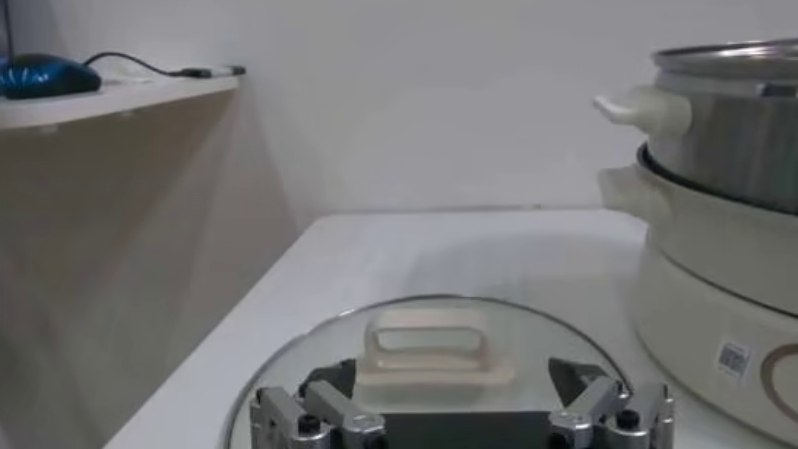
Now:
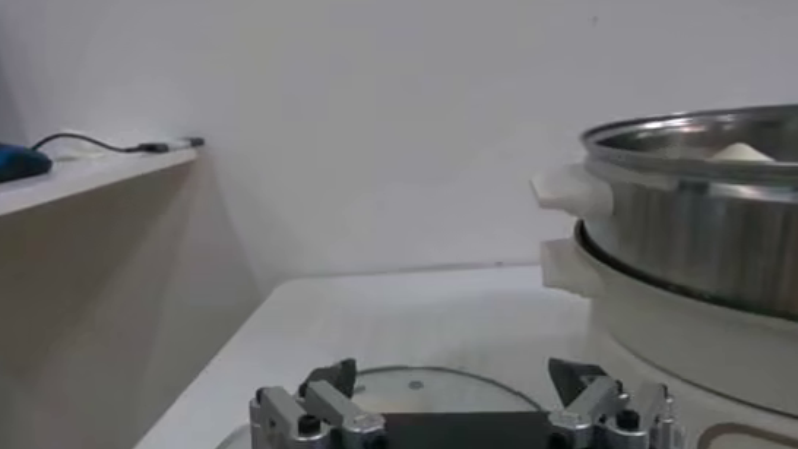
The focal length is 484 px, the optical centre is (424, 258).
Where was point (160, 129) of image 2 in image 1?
[200, 56]
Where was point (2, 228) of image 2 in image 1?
[48, 155]
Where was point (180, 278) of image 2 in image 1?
[219, 211]
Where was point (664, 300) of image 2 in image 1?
[736, 215]
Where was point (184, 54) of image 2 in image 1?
out of view
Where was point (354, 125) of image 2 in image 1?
[397, 56]
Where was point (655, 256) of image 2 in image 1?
[730, 169]
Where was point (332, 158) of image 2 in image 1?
[373, 91]
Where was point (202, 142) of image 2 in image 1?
[244, 71]
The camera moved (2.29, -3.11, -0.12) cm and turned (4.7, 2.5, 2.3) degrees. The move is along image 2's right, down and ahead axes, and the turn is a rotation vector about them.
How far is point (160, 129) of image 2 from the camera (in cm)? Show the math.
Same point in image 1: (200, 56)
Lens distortion: small
Corrected for the turn = (200, 56) rotated by (-4.7, -2.5, -2.3) degrees = (174, 107)
Parallax in y = 107 - 129 = -22 px
Pixels from centre = 107 - 258 = -151 px
Depth = (focal length * move down - pixels from centre * move ahead) / parallax = (484 * (-3.11) - (-151) * (-0.12)) / (-22) = (-1505.24 - 18.12) / (-22) = -1523.36 / (-22) = 69.2 cm
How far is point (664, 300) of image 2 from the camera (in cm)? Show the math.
Same point in image 1: (736, 215)
Lens distortion: small
Corrected for the turn = (736, 215) rotated by (-4.7, -2.5, -2.3) degrees = (704, 244)
Parallax in y = 244 - 300 = -56 px
Pixels from centre = 244 - 258 = -14 px
Depth = (focal length * move down - pixels from centre * move ahead) / parallax = (484 * (-3.11) - (-14) * (-0.12)) / (-56) = (-1505.24 - 1.68) / (-56) = -1506.92 / (-56) = 26.9 cm
